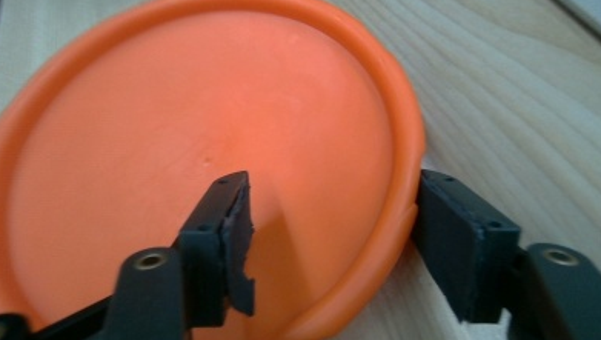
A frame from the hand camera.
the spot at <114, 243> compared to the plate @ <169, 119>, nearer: the spot at <114, 243>
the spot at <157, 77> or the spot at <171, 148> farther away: the spot at <157, 77>
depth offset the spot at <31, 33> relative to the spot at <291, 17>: 44 mm
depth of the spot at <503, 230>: 63 mm
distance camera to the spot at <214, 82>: 138 mm
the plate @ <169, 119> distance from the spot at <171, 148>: 15 mm
